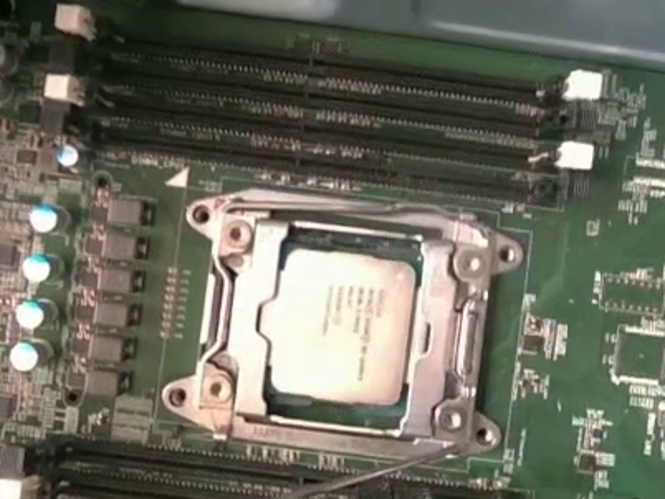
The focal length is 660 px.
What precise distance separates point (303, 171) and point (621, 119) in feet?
0.334

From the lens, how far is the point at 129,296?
0.204 m

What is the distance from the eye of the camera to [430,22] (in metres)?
0.199

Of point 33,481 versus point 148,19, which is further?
point 148,19

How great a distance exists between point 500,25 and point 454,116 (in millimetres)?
30

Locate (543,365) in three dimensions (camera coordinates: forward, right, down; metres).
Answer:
(0.201, 0.066, 0.036)

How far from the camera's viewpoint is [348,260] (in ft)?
0.640

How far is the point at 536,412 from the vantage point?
200mm

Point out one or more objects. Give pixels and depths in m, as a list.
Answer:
- metal-framed motherboard socket (464, 342): 0.195 m
- thin socket lever (308, 491): 0.197 m
- small silvery-white square chip (336, 318): 0.195 m

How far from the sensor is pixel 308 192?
205mm

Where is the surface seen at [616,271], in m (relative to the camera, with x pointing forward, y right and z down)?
(0.202, 0.089, 0.007)

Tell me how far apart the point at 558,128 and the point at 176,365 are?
0.447 feet

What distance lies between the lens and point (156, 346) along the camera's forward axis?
0.668 feet

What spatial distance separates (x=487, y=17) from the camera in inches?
7.51

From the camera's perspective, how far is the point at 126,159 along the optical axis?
207mm

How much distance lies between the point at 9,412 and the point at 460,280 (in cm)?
14.5
